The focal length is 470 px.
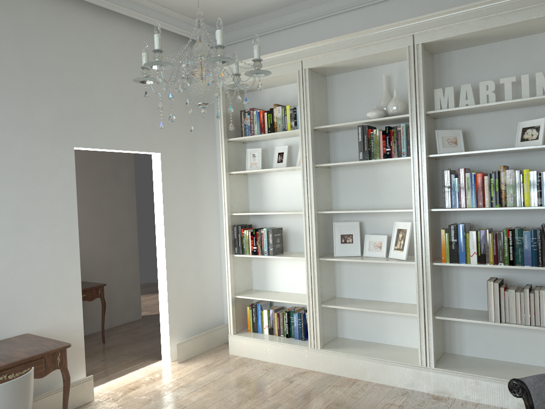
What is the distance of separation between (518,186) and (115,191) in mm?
4594

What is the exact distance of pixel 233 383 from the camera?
155 inches

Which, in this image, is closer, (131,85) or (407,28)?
(407,28)

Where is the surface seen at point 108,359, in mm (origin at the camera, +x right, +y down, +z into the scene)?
(-1621, 1536, 4674)

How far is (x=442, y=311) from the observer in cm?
371

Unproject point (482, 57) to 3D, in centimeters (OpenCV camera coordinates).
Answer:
(161, -113, 363)

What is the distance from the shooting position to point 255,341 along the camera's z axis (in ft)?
14.7

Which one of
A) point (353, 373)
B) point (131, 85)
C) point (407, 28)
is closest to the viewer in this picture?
point (407, 28)

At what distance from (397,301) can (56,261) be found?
9.17 ft

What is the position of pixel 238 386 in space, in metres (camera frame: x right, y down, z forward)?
(-0.28, 1.49, 3.85)

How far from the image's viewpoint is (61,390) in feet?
11.5

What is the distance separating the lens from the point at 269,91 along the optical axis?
475 centimetres

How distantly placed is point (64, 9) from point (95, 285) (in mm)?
2838

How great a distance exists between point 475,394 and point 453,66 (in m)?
2.48

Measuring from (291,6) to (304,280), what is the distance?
2.62 m

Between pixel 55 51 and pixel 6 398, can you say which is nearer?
pixel 6 398

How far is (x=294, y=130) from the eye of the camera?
421cm

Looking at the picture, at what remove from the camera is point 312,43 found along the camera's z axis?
396 cm

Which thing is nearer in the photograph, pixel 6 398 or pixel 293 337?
pixel 6 398

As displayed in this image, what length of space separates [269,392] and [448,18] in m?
3.11

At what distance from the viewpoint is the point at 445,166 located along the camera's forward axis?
381 cm

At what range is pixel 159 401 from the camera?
364 cm

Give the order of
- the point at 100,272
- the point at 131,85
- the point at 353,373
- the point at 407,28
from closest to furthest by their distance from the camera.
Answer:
the point at 407,28 < the point at 353,373 < the point at 131,85 < the point at 100,272
